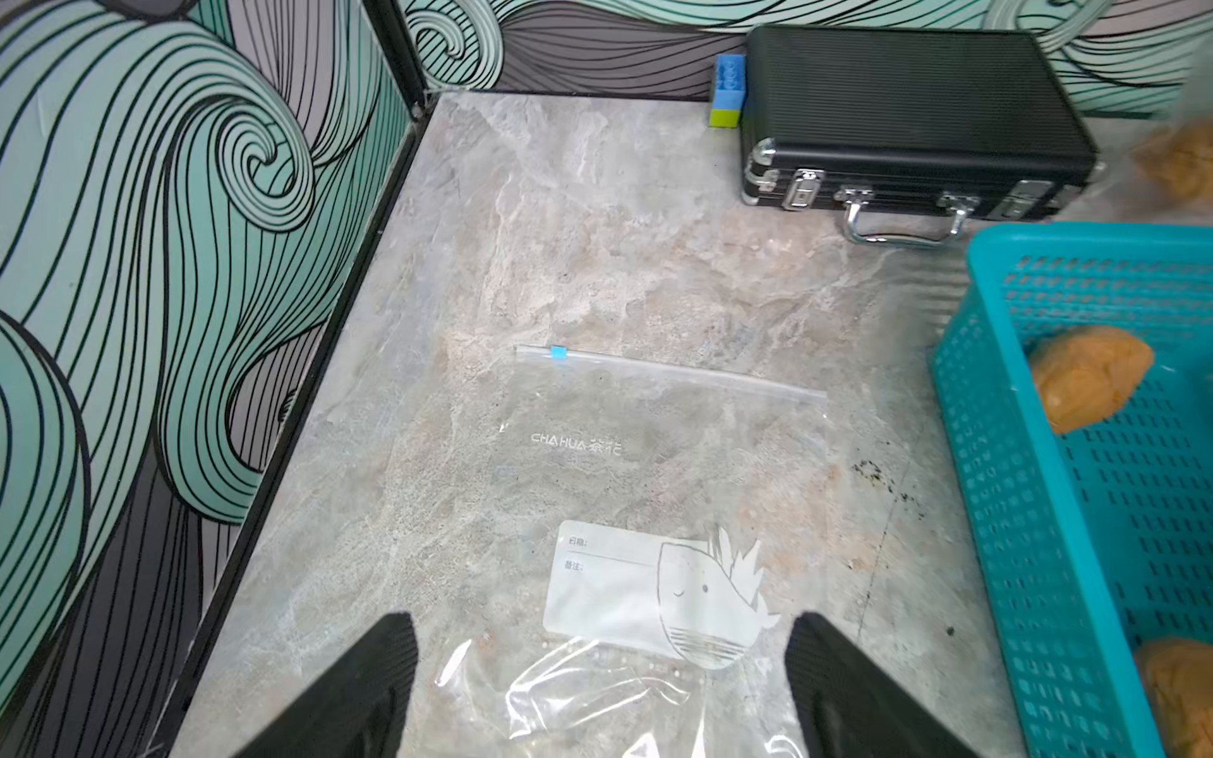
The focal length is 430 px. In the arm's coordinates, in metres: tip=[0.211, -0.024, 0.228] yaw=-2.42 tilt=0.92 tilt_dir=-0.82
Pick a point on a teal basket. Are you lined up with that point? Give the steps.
Teal basket: pixel (1093, 503)
Spot straight below the gripper: (612, 614)
Error right in the image ~ 0.358 m
Error up in the image ~ 0.067 m
Image right, in the arm's axes = (cos(yaw), sin(yaw)) = (cos(-2.42), sin(-2.42)) = (-0.751, -0.661)
Image up, in the arm's axes = (-sin(yaw), cos(yaw)) = (0.661, -0.751)
Move = error right * image right + error up * image up = 0.358 * (-0.751, -0.661) + 0.067 * (0.661, -0.751) = (-0.225, -0.287) m
Target = tip + move = (0.211, -0.024) + (-0.225, -0.287) = (-0.014, -0.311) m
Length of the move = sqrt((-0.225)**2 + (-0.287)**2) = 0.365 m
Lined up (within 0.02 m)? 0.365 >= 0.02, so no
